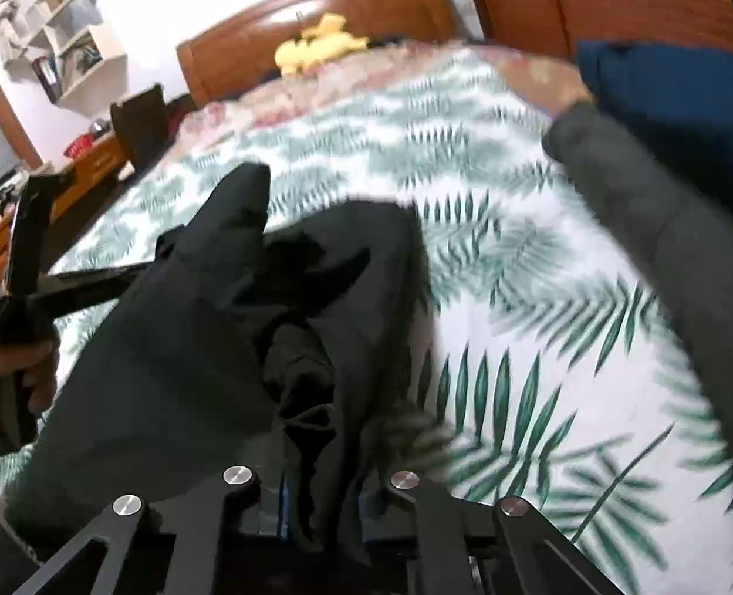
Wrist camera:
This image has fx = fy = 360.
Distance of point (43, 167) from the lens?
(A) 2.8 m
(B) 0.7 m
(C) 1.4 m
C

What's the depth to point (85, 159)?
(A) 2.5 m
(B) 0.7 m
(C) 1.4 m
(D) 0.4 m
C

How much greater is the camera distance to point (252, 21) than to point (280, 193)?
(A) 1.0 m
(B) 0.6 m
A

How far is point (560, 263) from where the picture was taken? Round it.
0.2 m

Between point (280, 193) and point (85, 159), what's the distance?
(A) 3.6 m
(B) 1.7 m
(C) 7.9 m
B

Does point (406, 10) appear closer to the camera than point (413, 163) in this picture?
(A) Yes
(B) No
B

